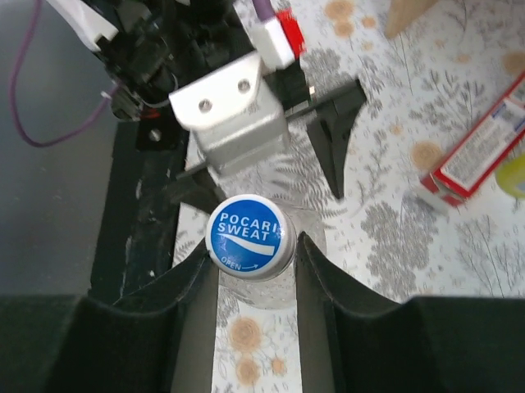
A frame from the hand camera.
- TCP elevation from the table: 0.272 m
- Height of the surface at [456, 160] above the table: 0.040 m
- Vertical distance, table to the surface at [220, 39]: 0.256 m
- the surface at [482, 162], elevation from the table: 0.040 m
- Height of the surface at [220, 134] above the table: 0.296 m
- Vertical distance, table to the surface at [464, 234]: 0.000 m
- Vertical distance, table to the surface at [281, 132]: 0.285 m
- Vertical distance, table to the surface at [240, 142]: 0.291 m
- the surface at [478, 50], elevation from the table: 0.000 m
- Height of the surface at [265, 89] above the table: 0.294 m
